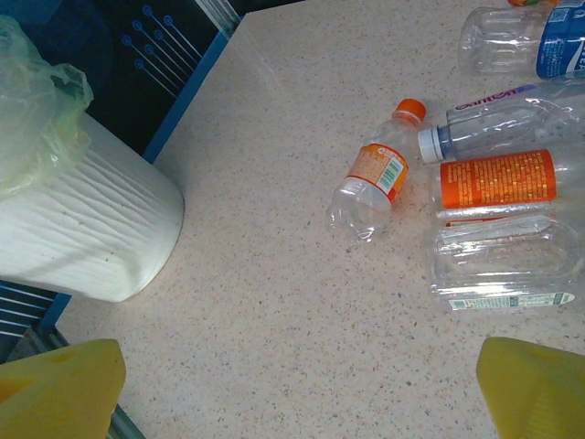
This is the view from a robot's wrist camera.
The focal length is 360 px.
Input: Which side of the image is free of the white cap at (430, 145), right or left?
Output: left
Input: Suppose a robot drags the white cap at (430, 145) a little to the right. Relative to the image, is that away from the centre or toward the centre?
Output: away from the centre
